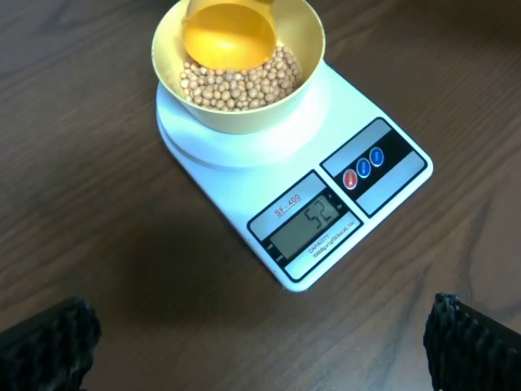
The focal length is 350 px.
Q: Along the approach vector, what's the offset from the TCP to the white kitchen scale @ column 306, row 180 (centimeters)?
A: 17.3 centimeters
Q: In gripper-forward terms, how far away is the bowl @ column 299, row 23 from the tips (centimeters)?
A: 22.1 centimeters
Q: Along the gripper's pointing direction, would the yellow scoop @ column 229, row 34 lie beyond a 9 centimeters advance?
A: yes
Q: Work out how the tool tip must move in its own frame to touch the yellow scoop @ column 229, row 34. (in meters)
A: left by 0.025 meters; up by 0.065 meters; forward by 0.211 meters
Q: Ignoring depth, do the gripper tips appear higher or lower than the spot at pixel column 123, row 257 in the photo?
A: lower
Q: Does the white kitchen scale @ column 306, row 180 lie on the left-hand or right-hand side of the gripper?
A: right
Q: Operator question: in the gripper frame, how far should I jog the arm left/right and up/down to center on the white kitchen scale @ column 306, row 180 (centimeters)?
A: right by 3.2 centimeters; down by 3.4 centimeters
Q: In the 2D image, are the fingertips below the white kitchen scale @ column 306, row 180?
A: yes
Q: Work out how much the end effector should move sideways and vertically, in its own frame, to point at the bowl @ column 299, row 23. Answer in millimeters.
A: right by 26 millimeters; up by 73 millimeters
